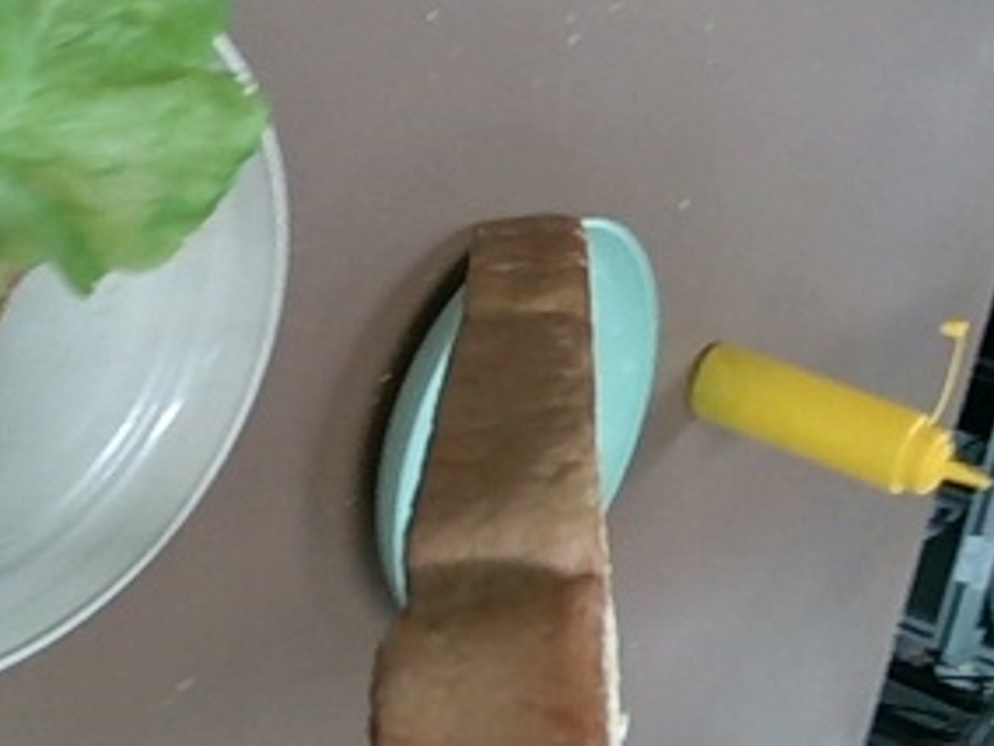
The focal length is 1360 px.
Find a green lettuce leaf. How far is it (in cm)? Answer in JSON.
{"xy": [92, 127], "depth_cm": 31.5}
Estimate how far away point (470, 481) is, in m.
0.121
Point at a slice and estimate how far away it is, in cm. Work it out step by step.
Position in the image: (495, 670)
Edges: (380, 662), (614, 658)
Apparent span = sqrt((614 - 380)^2 + (662 - 658)^2) = 234 px
True span: about 1.8 cm
Depth = focal length * true span / apparent span = 1360 * 1.8 / 234 = 10.5 cm
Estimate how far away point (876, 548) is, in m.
1.365
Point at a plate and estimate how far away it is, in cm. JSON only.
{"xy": [106, 401], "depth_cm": 40.0}
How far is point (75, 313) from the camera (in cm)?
38.2
